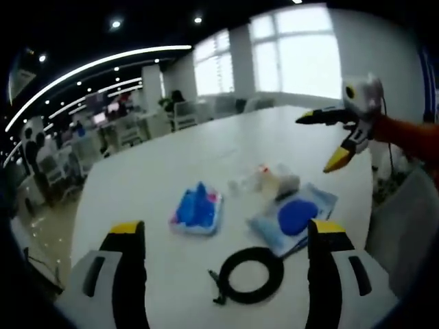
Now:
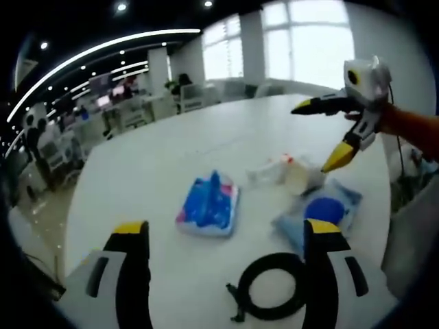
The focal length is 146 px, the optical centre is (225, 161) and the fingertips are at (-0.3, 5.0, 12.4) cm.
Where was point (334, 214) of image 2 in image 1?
[307, 214]
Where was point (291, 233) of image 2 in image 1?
[265, 231]
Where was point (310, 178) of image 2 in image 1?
[282, 185]
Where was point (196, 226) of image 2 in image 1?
[185, 227]
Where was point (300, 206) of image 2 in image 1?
[273, 209]
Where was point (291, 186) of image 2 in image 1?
[266, 193]
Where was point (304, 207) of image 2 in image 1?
[277, 210]
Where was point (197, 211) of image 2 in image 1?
[187, 215]
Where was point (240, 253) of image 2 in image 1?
[221, 247]
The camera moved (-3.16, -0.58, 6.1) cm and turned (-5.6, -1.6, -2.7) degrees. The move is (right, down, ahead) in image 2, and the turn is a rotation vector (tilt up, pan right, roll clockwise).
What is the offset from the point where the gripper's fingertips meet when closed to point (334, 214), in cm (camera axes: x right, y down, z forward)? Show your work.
Same point in image 1: (307, 214)
Lens distortion: too large to triangulate
Estimated depth ≈ 21.4 cm
Right of the camera ≈ 21.4 cm
Down from the camera ≈ 10.4 cm
From the fingertips = (right, down, depth) - fingertips = (21.4, 10.4, 21.4) - (-0.3, 5.0, 12.4) = (21.7, 5.4, 9.0) cm
Between the fingers? no
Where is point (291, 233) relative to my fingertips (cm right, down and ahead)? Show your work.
Same point in image 1: (265, 231)
Lens distortion: too large to triangulate
Estimated depth ≈ 19.7 cm
Right of the camera ≈ 10.5 cm
Down from the camera ≈ 11.6 cm
From the fingertips = (right, down, depth) - fingertips = (10.5, 11.6, 19.7) - (-0.3, 5.0, 12.4) = (10.8, 6.6, 7.3) cm
Between the fingers? no
